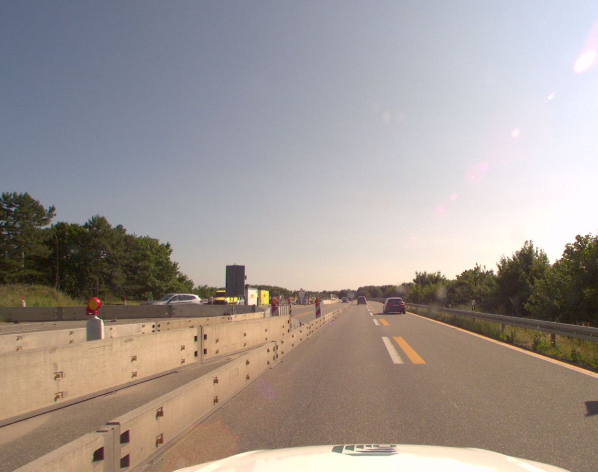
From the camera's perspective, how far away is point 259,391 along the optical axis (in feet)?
20.7

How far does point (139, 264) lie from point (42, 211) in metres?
13.7

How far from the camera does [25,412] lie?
17.7ft

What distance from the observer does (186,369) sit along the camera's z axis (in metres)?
8.64

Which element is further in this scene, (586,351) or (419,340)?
(419,340)

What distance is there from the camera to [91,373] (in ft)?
21.1

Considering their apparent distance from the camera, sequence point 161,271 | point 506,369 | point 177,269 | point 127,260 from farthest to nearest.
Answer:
1. point 177,269
2. point 161,271
3. point 127,260
4. point 506,369

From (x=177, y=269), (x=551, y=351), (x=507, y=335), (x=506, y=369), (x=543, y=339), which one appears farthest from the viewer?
(x=177, y=269)

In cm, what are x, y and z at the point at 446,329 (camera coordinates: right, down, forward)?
(669, 412, 1674)

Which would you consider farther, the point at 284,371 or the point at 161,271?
the point at 161,271

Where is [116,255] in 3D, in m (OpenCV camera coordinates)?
(-20.40, 2.53, 49.45)

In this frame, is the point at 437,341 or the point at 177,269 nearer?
the point at 437,341

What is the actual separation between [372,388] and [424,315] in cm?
2482

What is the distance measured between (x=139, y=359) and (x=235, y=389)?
2.89m

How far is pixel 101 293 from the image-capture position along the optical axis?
54354 millimetres

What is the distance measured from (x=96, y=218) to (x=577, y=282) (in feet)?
165

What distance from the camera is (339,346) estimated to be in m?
11.7

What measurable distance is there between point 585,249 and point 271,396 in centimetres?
1987

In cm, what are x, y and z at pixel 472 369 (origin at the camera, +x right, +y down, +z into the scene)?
(357, 269, 744)

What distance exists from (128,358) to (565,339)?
9759 millimetres

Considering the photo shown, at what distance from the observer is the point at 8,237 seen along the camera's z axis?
46.7 meters

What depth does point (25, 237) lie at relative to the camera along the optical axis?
149 ft

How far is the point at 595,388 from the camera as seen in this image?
547 cm
